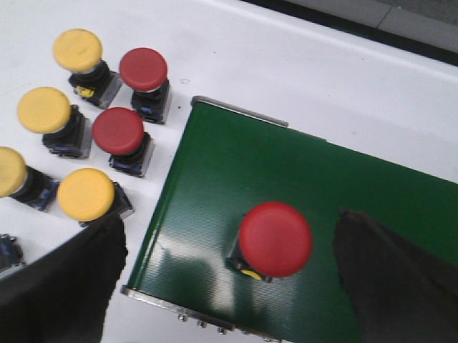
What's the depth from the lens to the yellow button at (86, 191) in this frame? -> 9.9 inches
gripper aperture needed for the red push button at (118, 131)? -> 1.5 inches
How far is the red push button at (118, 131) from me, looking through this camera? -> 10.4 inches
